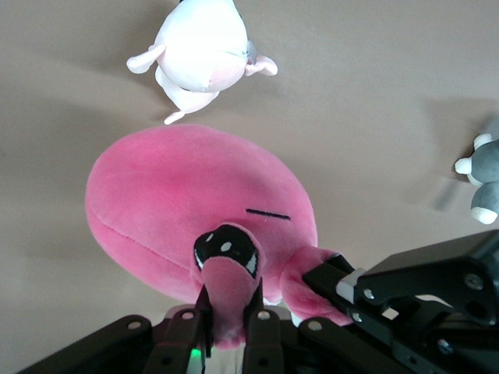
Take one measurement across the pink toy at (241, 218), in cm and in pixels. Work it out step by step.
Real size: about 12.0 cm
Edge pixels: (175, 297), (285, 166)
Size in the image = sqrt((285 - 175)^2 + (297 - 166)^2) = 171 px
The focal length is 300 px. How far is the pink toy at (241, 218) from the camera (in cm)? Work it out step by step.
Distance from the camera = focal length * real size / size in the image = 300 * 12.0 / 171 = 21.1 cm
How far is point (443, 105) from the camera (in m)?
0.656
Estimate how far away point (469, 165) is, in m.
0.722
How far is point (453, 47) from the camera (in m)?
0.604
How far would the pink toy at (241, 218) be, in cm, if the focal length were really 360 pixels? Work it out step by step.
Distance from the camera = focal length * real size / size in the image = 360 * 12.0 / 171 = 25.3 cm
